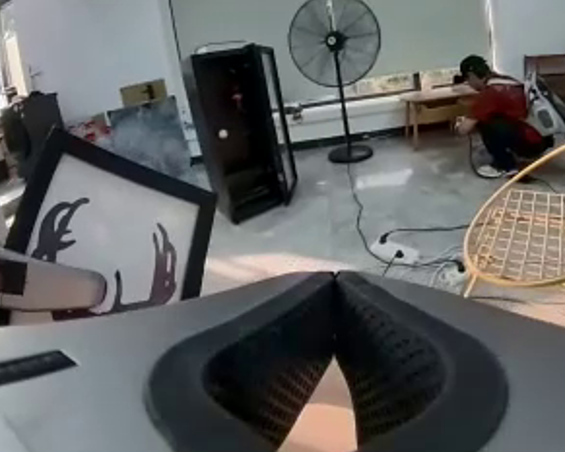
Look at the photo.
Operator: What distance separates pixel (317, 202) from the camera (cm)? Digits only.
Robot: 198
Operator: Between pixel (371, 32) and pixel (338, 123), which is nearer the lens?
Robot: pixel (371, 32)
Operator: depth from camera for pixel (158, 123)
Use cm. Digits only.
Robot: 276
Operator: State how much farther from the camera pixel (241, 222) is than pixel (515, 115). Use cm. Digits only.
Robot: 66
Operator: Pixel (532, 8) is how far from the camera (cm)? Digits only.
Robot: 174
